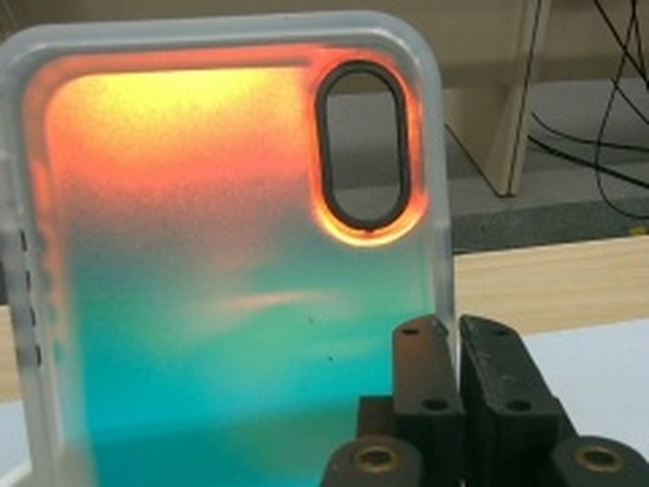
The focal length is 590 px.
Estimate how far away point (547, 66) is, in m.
1.441
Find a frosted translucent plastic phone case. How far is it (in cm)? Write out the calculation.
Pixel: (209, 301)
Endpoints: (12, 308), (449, 277)
Size in the image = √((449 − 12)² + (308 − 277)²) = 438 px
Actual size ≈ 9.4 cm
Depth = focal length × actual size ÷ size in the image = 590 × 9.4 ÷ 438 = 12.7 cm
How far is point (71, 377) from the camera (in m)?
0.128
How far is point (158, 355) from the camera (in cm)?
13.3
